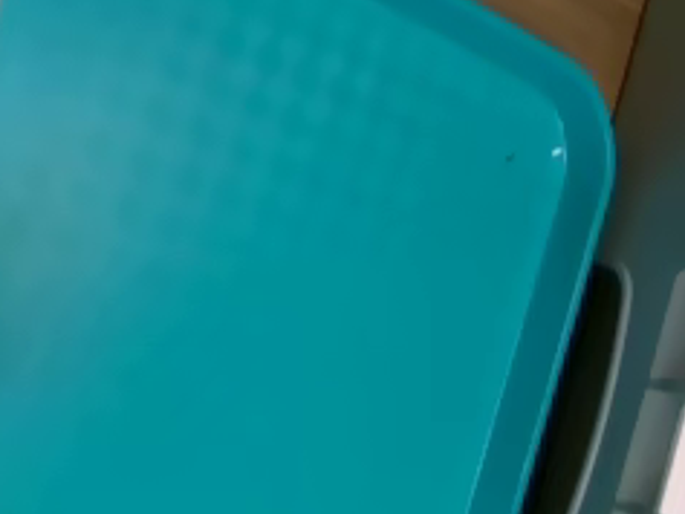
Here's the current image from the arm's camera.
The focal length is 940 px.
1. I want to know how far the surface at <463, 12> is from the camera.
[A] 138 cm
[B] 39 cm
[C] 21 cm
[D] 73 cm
[B] 39 cm
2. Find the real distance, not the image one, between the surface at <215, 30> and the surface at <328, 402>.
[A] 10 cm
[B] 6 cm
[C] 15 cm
[C] 15 cm
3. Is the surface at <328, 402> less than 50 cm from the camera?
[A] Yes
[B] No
[A] Yes
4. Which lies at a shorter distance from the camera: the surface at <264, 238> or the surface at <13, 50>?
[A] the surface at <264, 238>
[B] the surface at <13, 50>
[B] the surface at <13, 50>
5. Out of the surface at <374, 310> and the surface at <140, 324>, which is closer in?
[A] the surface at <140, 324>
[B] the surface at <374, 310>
[A] the surface at <140, 324>
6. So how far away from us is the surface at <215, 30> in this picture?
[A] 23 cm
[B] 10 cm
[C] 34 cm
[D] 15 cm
[C] 34 cm
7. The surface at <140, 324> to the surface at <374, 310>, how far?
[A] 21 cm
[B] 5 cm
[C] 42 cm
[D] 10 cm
[D] 10 cm
